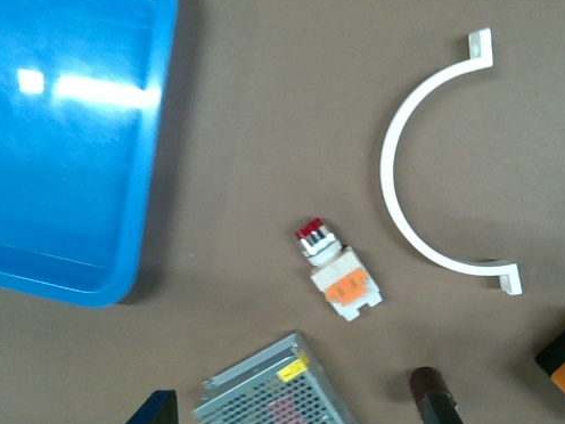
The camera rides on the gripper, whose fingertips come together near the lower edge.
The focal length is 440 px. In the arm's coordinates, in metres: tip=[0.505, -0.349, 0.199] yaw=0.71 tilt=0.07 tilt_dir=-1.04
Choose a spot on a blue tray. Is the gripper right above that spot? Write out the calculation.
Blue tray: at (65, 53)
Going straight down, the gripper lands at: (319, 288)
Error right in the picture ~ -0.189 m
Error up in the picture ~ 0.189 m
Picture right, in the arm's axes = (cos(yaw), sin(yaw)) = (cos(0.71), sin(0.71)) = (0.758, 0.652)
Picture up, in the arm's axes = (-sin(yaw), cos(yaw)) = (-0.652, 0.758)
Move = error right * picture right + error up * picture up = -0.189 * (0.758, 0.652) + 0.189 * (-0.652, 0.758) = (-0.266, 0.020) m
Goal = tip + move = (0.505, -0.349) + (-0.266, 0.020) = (0.239, -0.329) m
Length of the move = sqrt((-0.266)**2 + 0.020**2) = 0.267 m
Lined up (within 0.02 m)? 0.267 >= 0.02, so no
